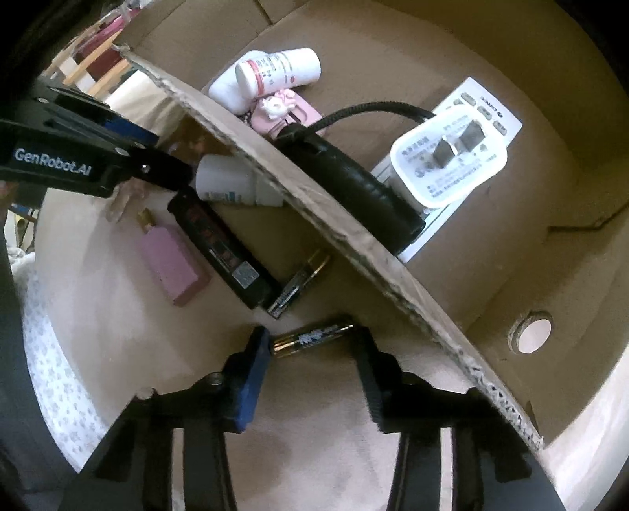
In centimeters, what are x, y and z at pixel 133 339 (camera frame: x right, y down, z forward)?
(-10.5, 3.9, 11.0)

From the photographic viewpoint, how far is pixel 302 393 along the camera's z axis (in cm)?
10.7

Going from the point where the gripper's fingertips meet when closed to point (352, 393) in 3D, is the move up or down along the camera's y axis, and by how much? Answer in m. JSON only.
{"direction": "down", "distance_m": 0.023}

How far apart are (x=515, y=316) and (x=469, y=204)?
0.065 meters

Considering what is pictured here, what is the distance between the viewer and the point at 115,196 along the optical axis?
0.376 ft

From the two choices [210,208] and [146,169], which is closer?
[146,169]

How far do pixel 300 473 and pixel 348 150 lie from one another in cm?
18.2

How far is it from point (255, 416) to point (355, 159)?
146 mm

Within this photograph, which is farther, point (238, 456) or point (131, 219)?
point (131, 219)

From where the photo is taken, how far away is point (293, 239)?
0.119 m

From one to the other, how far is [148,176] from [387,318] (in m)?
0.142

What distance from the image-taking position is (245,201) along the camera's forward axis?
0.373 feet

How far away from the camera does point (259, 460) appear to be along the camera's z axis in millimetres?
100

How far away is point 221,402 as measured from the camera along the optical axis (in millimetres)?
66

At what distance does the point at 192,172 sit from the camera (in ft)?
0.411

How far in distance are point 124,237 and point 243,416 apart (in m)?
0.130

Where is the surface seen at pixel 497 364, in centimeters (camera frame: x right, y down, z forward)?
(8.4, 4.2, 8.0)

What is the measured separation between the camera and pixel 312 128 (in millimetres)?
94

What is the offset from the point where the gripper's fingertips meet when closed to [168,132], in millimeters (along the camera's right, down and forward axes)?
(-106, -138, 2)

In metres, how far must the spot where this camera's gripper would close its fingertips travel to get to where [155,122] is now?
0.200

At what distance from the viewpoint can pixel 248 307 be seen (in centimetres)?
11.3

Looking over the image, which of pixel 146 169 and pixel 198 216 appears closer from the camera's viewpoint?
pixel 146 169

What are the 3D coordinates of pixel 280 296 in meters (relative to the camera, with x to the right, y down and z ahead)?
(-0.015, 0.011, 0.113)

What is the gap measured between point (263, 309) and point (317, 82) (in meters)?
0.146

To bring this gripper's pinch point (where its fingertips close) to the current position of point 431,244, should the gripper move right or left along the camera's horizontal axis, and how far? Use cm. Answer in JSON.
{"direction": "right", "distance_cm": 6.0}
